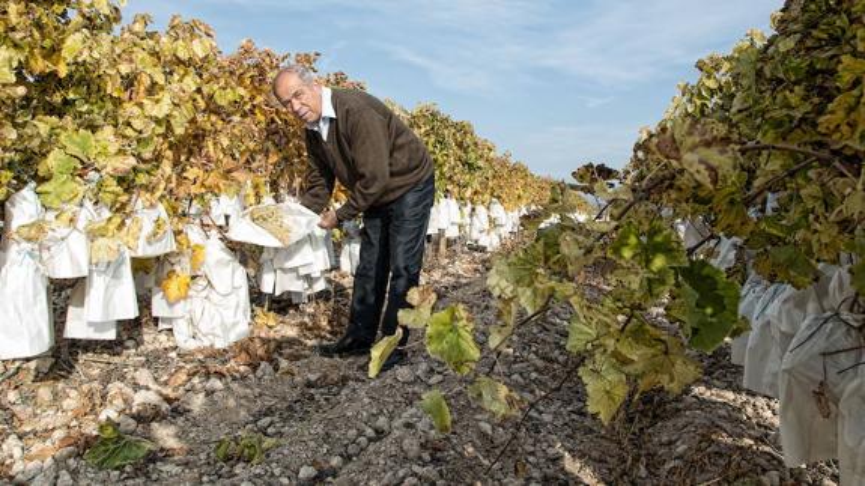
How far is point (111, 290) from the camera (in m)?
3.361
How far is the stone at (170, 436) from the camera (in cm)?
307.0
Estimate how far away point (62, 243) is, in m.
3.137
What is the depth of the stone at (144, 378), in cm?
363.5
